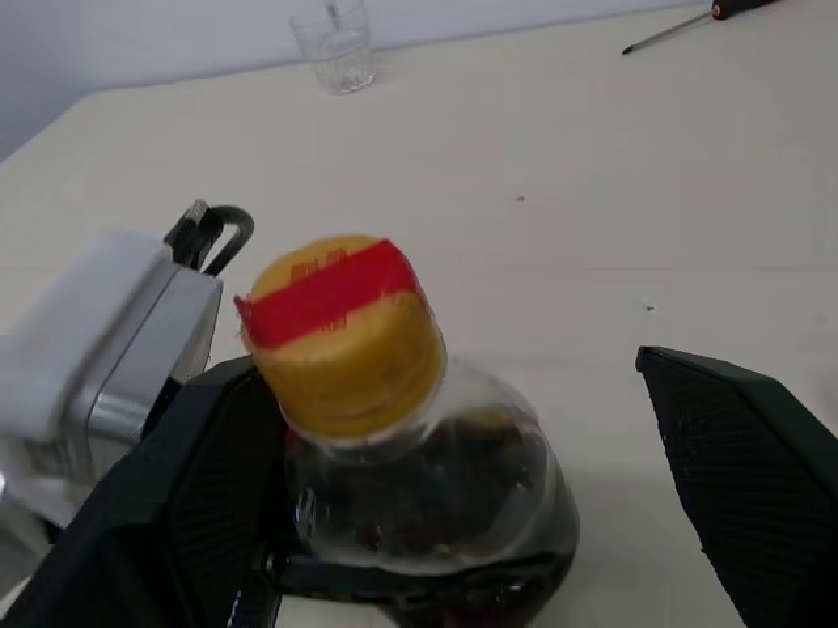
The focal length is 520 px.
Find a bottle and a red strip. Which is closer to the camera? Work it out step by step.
Bottle: at (423, 474), depth ≈ 9.4 cm
Red strip: at (316, 301), depth ≈ 7.3 cm
Comparison: 7.3 < 9.4
Closer: red strip
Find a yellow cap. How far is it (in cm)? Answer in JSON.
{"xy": [347, 380], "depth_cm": 7.1}
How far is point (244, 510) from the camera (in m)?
0.07
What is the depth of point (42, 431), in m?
0.08
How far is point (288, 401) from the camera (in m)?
0.08
